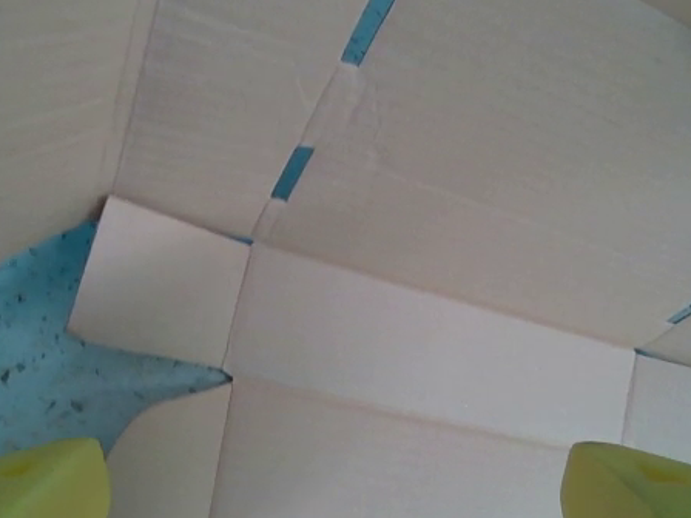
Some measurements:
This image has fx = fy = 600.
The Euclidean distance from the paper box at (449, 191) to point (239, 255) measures 0.062 meters.
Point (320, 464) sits 0.173 meters from the camera.
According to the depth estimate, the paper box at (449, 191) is 0.160 meters from the camera.
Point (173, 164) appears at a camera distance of 0.147 meters.
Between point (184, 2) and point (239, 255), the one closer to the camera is point (184, 2).
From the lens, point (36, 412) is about 0.147 meters away.
